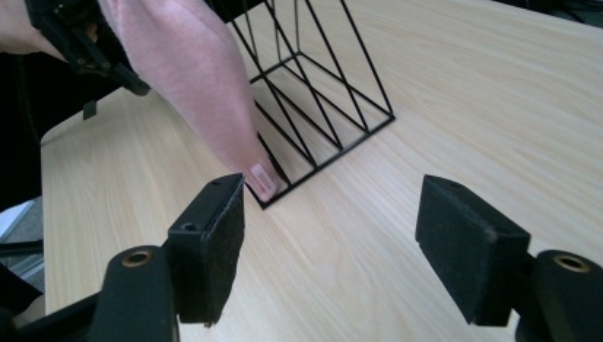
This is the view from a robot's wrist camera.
Prompt: Roughly how much farther back than the spot at (469, 297) is the spot at (174, 24)?
Response: approximately 5.2 in

Prompt: Seen from the camera, which is farther off, the rack at pixel (320, 107) or the spot at (408, 206)?
Response: the rack at pixel (320, 107)

Prompt: Of the spot at (186, 279) and the spot at (399, 297), which sits deeper in the scene?
Response: the spot at (399, 297)

Prompt: I want the one farther from the camera, the spot at (216, 198) or the spot at (159, 238).
Response: the spot at (159, 238)

Prompt: What's the straight distance from the spot at (216, 198) over to the rack at pixel (320, 107)?
Response: approximately 9.3 in

Prompt: Measure the spot at (186, 279) to the spot at (469, 297), straight line.
Response: approximately 2.6 in

